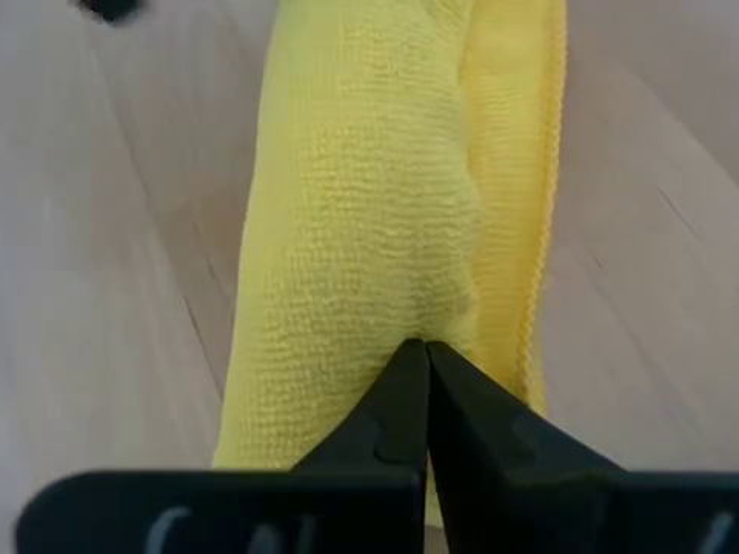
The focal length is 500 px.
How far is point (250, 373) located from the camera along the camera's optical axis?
0.100m

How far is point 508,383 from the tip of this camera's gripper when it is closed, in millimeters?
18

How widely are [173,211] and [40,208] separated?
4.0cm

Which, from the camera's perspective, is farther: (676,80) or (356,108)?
(676,80)

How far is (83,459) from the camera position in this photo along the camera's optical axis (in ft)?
0.390

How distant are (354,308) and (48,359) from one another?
85 millimetres

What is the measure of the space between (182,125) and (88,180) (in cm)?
3.1

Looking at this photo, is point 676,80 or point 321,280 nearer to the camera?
point 321,280

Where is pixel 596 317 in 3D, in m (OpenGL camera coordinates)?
(0.052, -0.009, -0.113)

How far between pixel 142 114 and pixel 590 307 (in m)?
0.135

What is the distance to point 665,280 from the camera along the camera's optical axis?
11.3cm

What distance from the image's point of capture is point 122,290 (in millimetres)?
132

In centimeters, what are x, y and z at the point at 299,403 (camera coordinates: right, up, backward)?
(-1.3, -2.5, -9.7)

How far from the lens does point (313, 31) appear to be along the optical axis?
109 millimetres

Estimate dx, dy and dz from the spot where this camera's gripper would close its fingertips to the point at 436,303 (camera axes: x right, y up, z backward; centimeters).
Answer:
(0.0, 1.3, 0.3)

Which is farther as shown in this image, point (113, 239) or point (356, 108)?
point (113, 239)

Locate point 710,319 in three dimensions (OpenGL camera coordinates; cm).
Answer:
(7.7, -1.0, -10.9)

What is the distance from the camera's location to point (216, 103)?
0.147 metres

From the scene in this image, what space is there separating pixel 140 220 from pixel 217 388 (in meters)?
0.053

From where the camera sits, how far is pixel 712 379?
0.105 m

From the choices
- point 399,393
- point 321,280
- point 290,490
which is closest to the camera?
point 290,490

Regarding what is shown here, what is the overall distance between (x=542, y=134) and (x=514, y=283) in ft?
0.125

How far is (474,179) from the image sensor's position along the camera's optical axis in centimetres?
12.0

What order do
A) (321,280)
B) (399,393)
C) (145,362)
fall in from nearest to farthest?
1. (399,393)
2. (321,280)
3. (145,362)

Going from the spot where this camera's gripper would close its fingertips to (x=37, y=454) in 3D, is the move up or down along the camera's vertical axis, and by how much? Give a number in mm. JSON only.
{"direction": "down", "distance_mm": 24}

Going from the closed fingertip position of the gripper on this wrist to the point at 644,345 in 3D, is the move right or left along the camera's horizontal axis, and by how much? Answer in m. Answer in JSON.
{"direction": "right", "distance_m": 0.048}

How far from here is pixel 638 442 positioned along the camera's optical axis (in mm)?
103
